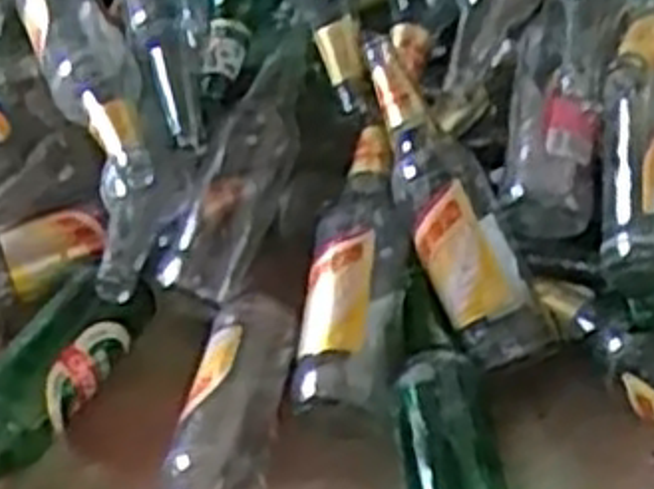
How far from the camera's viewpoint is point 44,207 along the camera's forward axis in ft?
3.62

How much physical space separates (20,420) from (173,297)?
0.15m

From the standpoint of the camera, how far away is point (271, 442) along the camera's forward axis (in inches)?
36.38

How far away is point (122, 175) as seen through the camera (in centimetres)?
94.8

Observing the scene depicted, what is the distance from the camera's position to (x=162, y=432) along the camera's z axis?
950 mm

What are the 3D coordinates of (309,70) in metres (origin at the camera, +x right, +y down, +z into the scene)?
(-0.016, -0.152, 1.136)

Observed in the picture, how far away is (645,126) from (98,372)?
44.7cm

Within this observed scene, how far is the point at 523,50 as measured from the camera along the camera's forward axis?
1.04 meters

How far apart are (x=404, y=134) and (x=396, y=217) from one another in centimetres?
6.5

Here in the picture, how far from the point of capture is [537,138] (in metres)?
1.00

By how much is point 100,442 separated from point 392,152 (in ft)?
1.01

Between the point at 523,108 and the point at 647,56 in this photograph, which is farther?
the point at 523,108

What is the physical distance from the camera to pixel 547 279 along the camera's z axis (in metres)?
1.02

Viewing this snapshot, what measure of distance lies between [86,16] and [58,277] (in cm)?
23.4

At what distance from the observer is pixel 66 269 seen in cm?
103.7

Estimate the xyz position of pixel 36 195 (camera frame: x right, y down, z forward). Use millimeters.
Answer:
(-244, -41, 1098)

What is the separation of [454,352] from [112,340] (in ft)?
0.86

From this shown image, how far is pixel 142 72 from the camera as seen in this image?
1041 millimetres

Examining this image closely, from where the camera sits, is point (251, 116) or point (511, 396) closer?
point (511, 396)

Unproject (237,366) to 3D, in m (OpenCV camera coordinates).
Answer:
(-0.064, 0.088, 0.948)

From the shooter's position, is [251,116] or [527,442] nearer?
[527,442]
